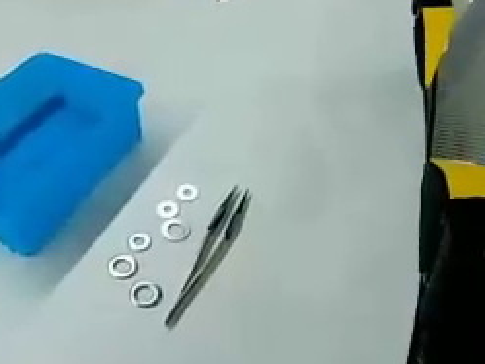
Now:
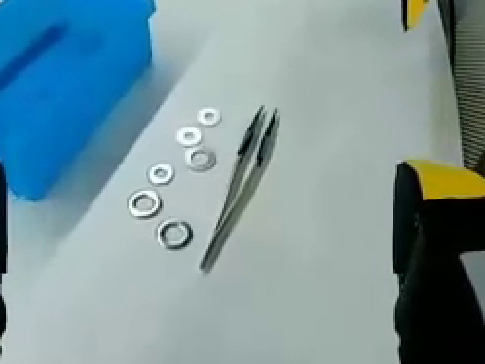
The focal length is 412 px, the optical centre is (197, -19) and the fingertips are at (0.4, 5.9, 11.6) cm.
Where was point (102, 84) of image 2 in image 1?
[93, 158]
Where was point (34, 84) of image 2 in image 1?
[31, 152]
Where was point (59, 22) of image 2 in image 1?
[58, 95]
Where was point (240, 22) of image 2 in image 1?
[228, 99]
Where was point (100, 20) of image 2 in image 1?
[94, 99]
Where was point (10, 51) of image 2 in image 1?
[12, 120]
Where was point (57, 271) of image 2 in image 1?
[42, 318]
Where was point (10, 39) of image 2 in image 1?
[13, 110]
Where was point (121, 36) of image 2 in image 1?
[113, 115]
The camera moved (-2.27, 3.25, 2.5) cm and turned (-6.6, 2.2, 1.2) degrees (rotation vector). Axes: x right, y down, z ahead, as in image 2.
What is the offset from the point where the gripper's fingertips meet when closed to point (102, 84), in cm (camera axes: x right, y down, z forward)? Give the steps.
Same point in image 1: (93, 158)
Lens distortion: too large to triangulate
Depth ≈ 25.6 cm
Right of the camera ≈ -6.2 cm
Down from the camera ≈ 6.7 cm
From the fingertips = (right, down, depth) - fingertips = (-6.2, 6.7, 25.6) - (0.4, 5.9, 11.6) = (-6.6, 0.8, 14.0) cm
Between the fingers? no
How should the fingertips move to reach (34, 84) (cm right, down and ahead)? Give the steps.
Same point in image 1: (31, 152)
Lens distortion: too large to triangulate
Depth ≈ 29.3 cm
Right of the camera ≈ -12.6 cm
Down from the camera ≈ 7.9 cm
From the fingertips = (right, down, depth) - fingertips = (-12.6, 7.9, 29.3) - (0.4, 5.9, 11.6) = (-13.0, 2.0, 17.7) cm
Between the fingers? no
